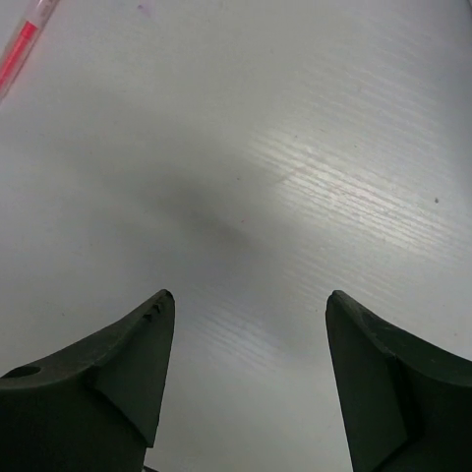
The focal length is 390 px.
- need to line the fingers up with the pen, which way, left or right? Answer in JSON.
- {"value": "left"}
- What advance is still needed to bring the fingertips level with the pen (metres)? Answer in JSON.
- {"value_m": 0.153}
